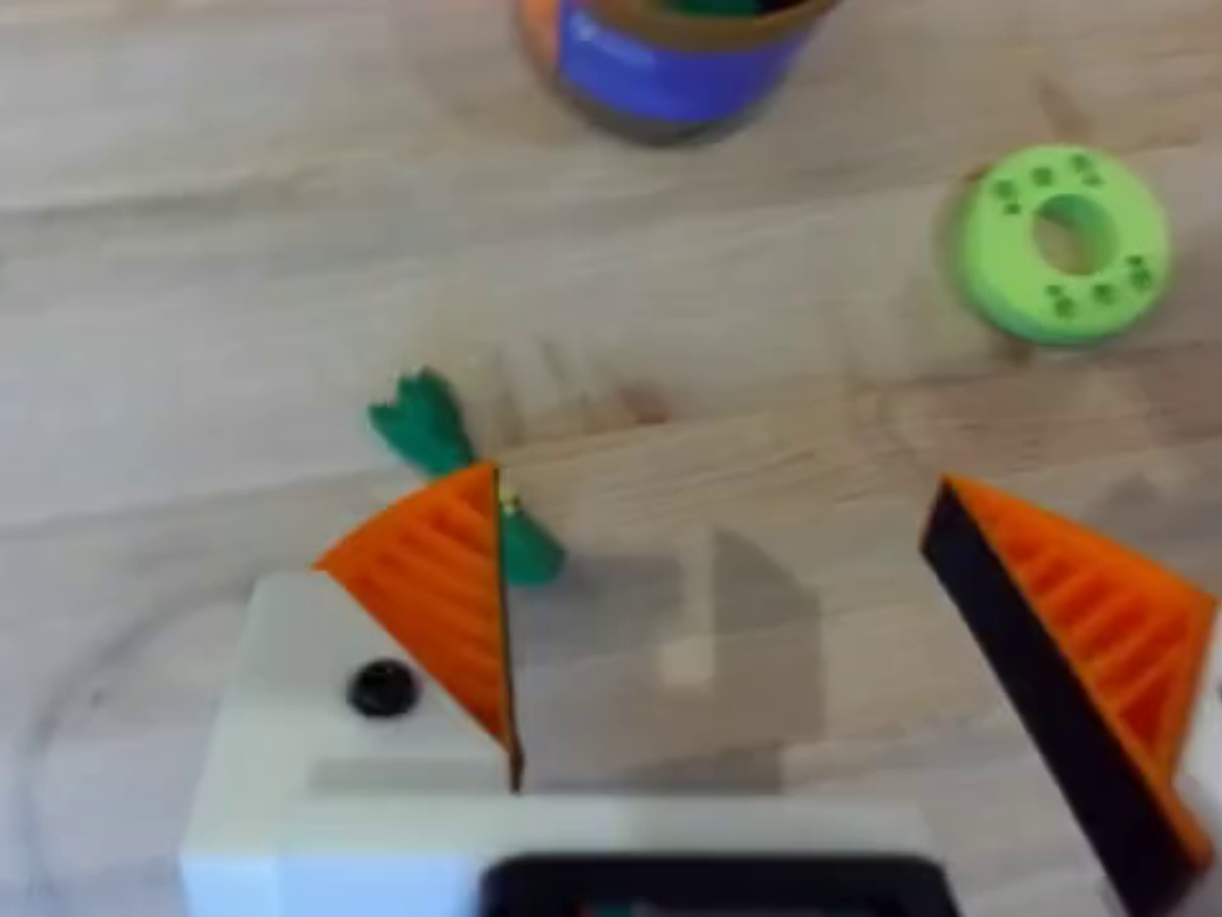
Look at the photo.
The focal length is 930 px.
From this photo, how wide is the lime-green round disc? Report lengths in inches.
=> About 3.6 inches.
